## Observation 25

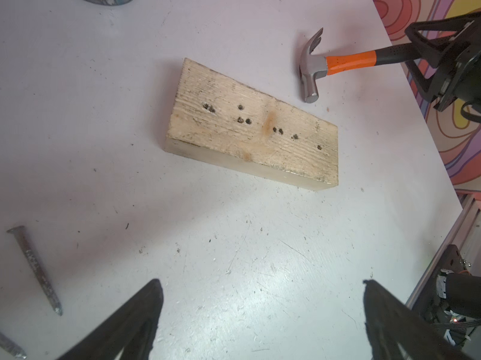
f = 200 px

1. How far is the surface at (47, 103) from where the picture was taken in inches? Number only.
7.3
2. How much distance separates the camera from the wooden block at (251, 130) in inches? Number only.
8.2
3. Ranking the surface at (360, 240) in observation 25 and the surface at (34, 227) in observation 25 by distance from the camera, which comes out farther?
surface at (360, 240) in observation 25
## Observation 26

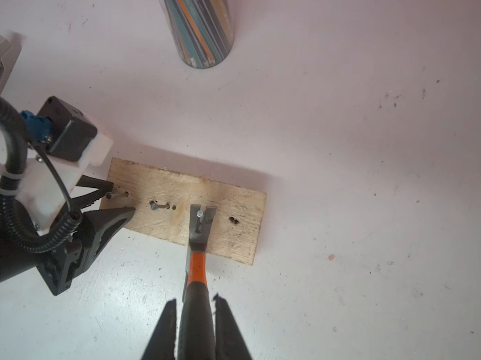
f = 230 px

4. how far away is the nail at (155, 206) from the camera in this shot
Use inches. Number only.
10.5
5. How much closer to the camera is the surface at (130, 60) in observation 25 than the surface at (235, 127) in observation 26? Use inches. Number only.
4.2
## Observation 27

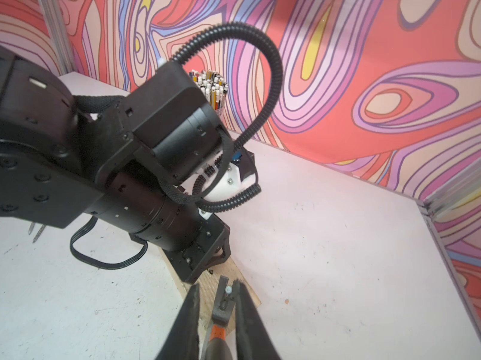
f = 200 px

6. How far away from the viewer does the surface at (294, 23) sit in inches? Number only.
18.4
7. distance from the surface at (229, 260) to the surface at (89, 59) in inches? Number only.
29.7
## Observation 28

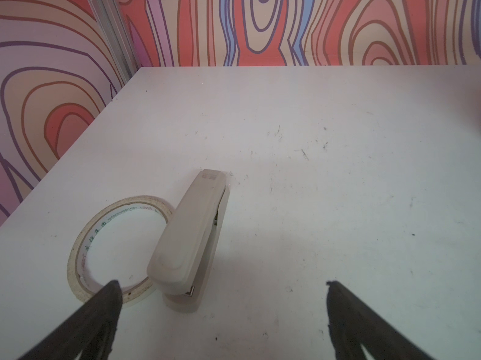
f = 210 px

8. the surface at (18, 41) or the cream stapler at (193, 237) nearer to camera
cream stapler at (193, 237)
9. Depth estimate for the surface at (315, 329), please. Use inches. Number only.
5.8
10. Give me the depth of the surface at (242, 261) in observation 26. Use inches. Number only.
10.4
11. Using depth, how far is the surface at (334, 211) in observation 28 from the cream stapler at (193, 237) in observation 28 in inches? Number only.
5.3
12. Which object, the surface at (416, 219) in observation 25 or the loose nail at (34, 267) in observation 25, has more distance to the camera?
surface at (416, 219) in observation 25
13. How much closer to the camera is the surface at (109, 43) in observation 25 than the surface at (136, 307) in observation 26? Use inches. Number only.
3.1
